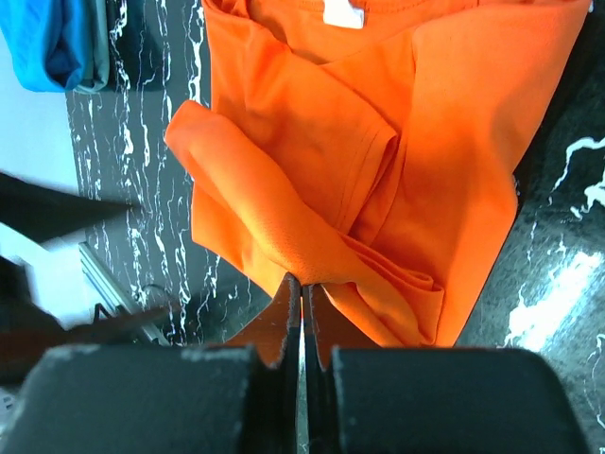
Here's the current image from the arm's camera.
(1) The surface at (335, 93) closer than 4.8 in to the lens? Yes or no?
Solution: no
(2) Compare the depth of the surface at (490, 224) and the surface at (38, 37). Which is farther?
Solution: the surface at (38, 37)
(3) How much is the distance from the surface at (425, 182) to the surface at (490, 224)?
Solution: 1.5 in
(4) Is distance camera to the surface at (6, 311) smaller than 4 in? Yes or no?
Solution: no
